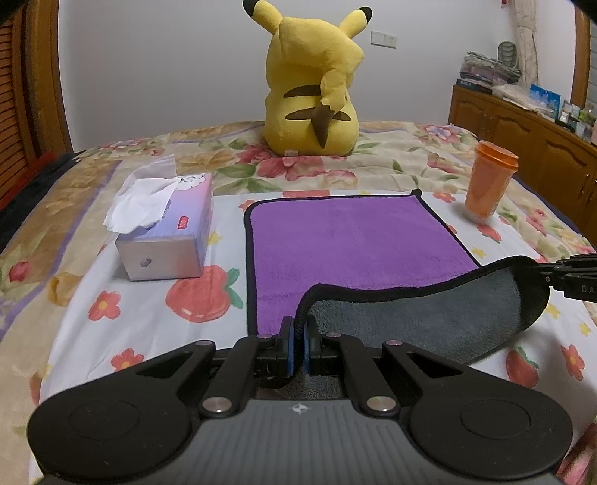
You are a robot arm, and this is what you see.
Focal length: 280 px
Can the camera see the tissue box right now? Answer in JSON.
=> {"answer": true}
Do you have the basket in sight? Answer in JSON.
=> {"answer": false}
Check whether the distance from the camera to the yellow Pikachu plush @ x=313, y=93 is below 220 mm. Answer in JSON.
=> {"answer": false}
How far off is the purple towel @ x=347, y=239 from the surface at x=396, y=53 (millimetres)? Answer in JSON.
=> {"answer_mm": 1674}
